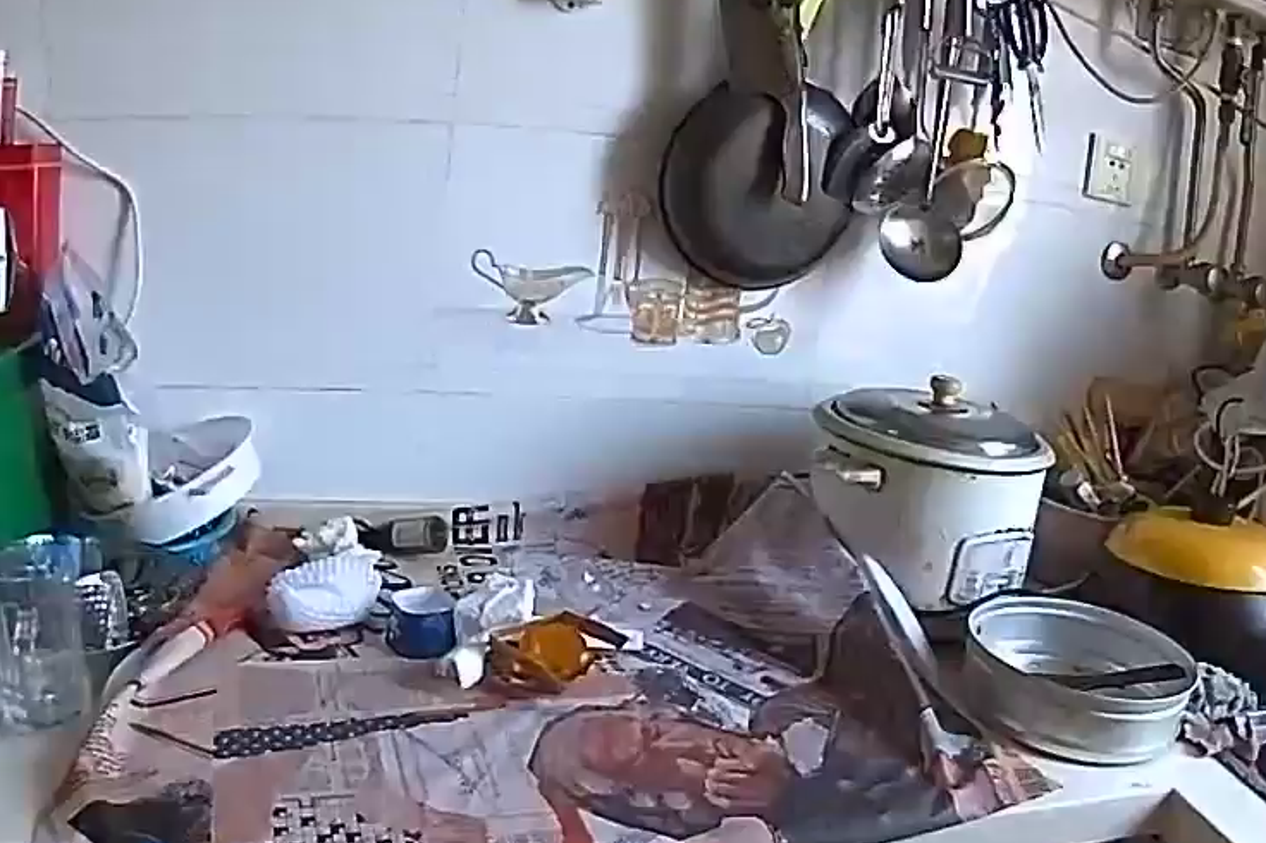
Tell me which way the blue cup should move sideways to be centred in the frame. Answer in JSON. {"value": "right"}
With an aperture of 500 millimeters, is the gripper wide enough for the white pot near column 931, row 482? Answer in JSON. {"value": true}
If the robot picked up the blue cup, would it need to carry it left or right to reach the white pot near column 931, row 482? Answer in JSON. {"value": "right"}
